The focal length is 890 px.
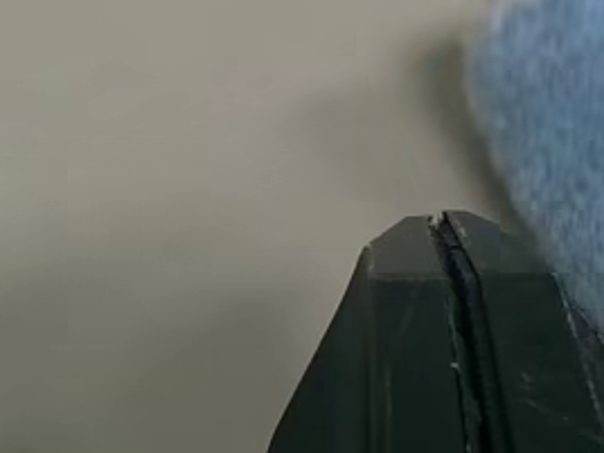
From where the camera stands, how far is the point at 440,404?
66 millimetres

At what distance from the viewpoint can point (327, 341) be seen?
7.4 cm

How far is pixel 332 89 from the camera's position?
0.536ft

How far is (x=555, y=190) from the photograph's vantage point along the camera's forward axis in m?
0.13

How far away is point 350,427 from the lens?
6.6cm

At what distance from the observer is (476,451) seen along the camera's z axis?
0.208 feet

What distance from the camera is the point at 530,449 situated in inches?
2.42

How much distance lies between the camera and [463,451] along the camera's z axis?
0.06 m

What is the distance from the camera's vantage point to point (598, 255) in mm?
123
